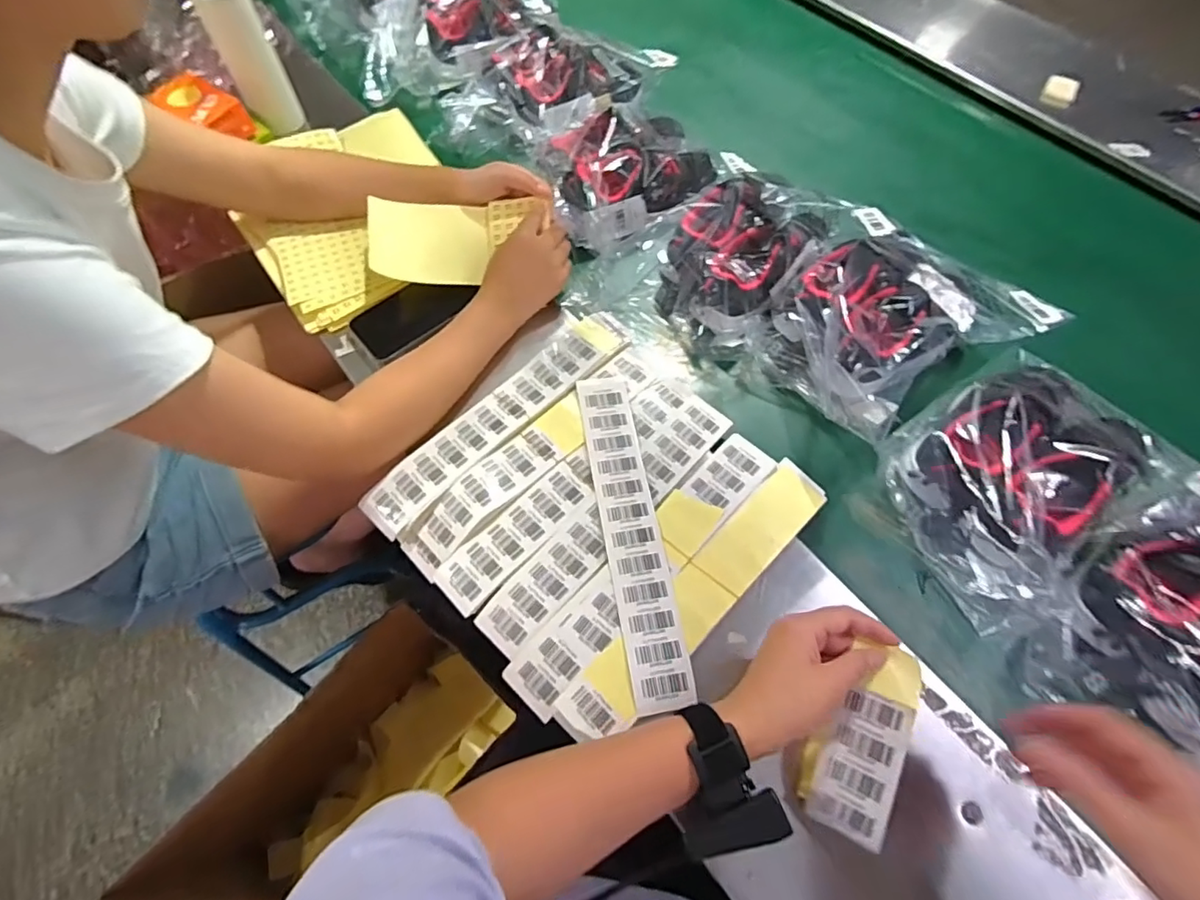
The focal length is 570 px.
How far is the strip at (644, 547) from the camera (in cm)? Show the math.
Edges: (601, 379), (669, 712)
True size ≈ 31.5 cm
Apparent size = √((669 − 601)² + (712 − 379)²) = 340 px
Distance = focal length × true size / apparent size = 570 × 31.5 / 340 = 52.8 cm
